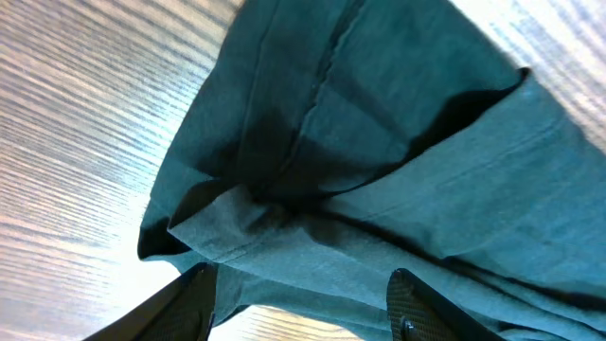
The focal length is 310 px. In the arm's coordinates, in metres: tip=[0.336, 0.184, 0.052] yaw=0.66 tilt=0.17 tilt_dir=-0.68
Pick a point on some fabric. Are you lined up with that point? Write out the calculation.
Fabric: at (377, 154)
Going straight down, the gripper lands at: (297, 173)
Error right in the image ≈ 0.036 m
Error up in the image ≈ 0.009 m
Image right, in the arm's axes = (cos(yaw), sin(yaw)) = (cos(0.66), sin(0.66)) = (0.790, 0.613)
Image up, in the arm's axes = (-sin(yaw), cos(yaw)) = (-0.613, 0.790)
Move = error right × image right + error up × image up = 0.036 × (0.790, 0.613) + 0.009 × (-0.613, 0.790) = (0.023, 0.029) m
Goal = tip + move = (0.336, 0.184) + (0.023, 0.029) = (0.359, 0.213) m
Length of the move = √(0.023² + 0.029²) = 0.037 m
Lined up (within 0.02 m)? 0.037 ≥ 0.02, so no
